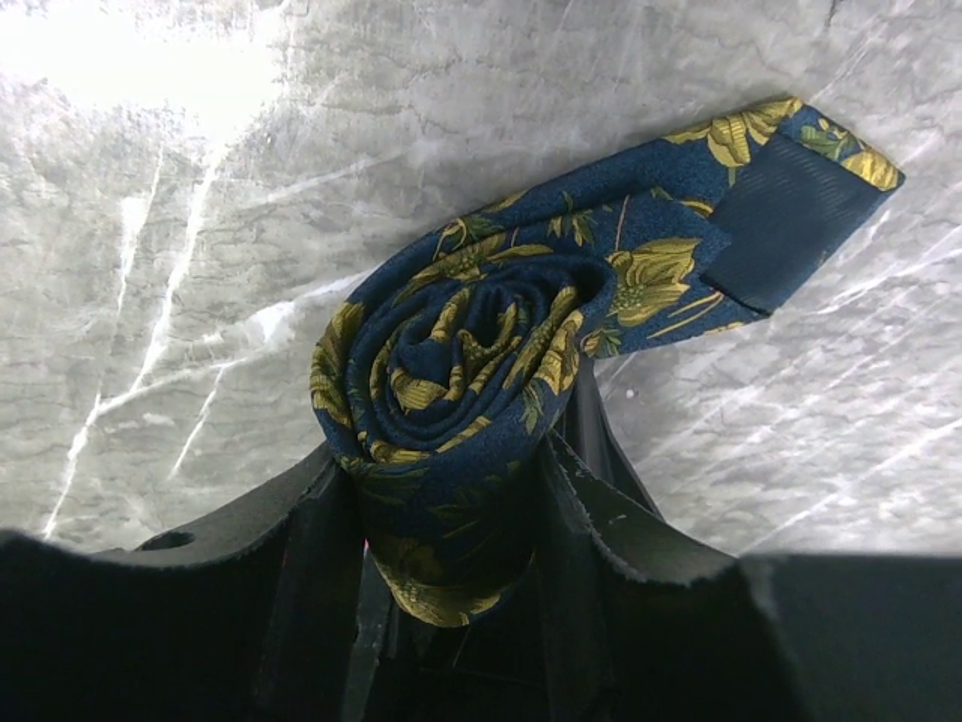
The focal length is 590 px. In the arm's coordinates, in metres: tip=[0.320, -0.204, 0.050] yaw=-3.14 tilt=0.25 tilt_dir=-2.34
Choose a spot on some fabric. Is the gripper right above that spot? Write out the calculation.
Fabric: at (683, 236)
Spot straight below the gripper: (455, 434)
Offset right in the picture ≈ 0.064 m
Offset up in the picture ≈ 0.037 m
Picture right, in the arm's axes = (cos(yaw), sin(yaw)) = (cos(-3.14), sin(-3.14)) = (-1.000, -0.002)
Picture up, in the arm's axes = (-sin(yaw), cos(yaw)) = (0.002, -1.000)
Move = offset right · picture right + offset up · picture up = 0.064 · (-1.000, -0.002) + 0.037 · (0.002, -1.000) = (-0.064, -0.037) m
Target = tip + move = (0.320, -0.204) + (-0.064, -0.037) = (0.256, -0.241) m
Length of the move = √((-0.064)² + (-0.037)²) = 0.074 m
Lined up (within 0.02 m)? 0.074 ≥ 0.02, so no
